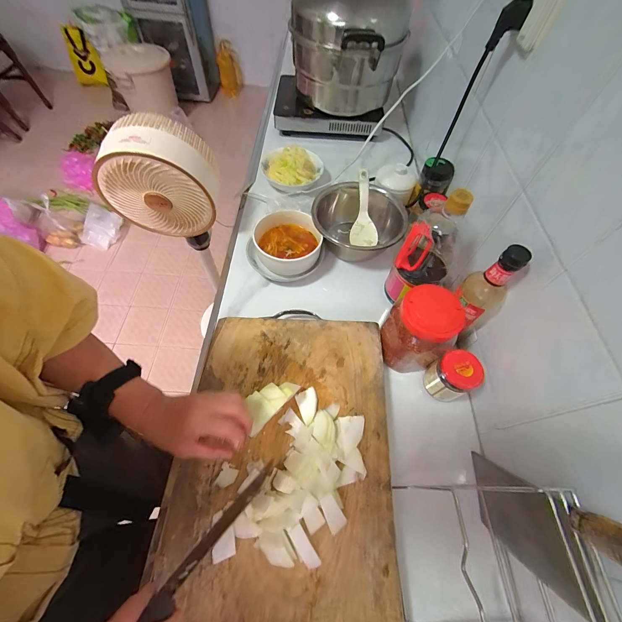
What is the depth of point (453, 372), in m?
0.464
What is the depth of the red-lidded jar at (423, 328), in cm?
49.8
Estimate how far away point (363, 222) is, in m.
0.668
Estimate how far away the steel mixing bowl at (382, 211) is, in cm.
67.2
